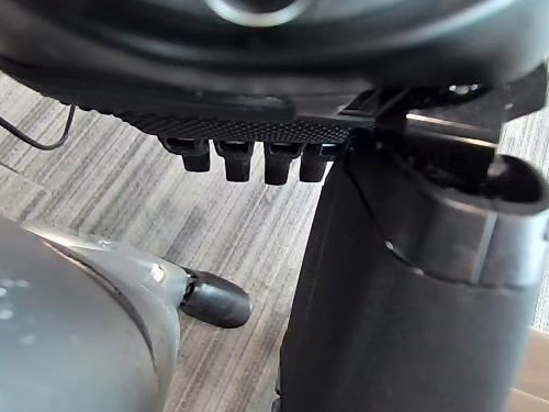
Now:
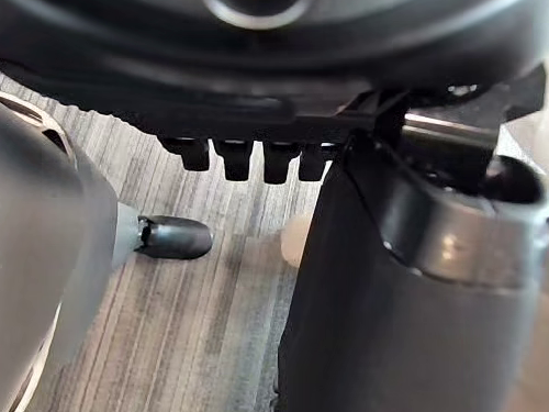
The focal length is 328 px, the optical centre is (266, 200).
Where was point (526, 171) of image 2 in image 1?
on the gripper
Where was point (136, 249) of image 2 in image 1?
[178, 306]
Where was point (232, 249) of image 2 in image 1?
[268, 327]
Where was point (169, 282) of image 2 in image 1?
[196, 347]
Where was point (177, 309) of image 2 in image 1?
[197, 379]
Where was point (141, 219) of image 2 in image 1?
[188, 273]
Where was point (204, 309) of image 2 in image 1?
[224, 387]
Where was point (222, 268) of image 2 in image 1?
[253, 346]
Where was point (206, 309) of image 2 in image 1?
[227, 388]
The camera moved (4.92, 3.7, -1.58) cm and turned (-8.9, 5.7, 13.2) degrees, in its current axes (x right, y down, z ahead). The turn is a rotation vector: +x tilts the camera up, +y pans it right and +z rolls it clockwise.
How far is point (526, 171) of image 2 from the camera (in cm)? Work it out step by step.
Match in image 1: it moves with the camera, so can't triangulate
Depth: about 5.3 cm
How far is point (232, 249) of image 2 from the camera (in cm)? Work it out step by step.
Match in image 1: (268, 327)
Lens distortion: small
Corrected for the turn = (268, 327) rotated by (8.9, -5.7, -13.2) degrees = (258, 272)
Parallax in x = 258 - 232 = 26 px
Pixels from centre = 258 - 266 = -8 px
Depth = (focal length * move right - pixels from centre * move ahead) / parallax = (328 * 4.92 - (-8) * (-1.58)) / 26 = (1613.76 - 12.64) / 26 = 1601.12 / 26 = 61.6 cm
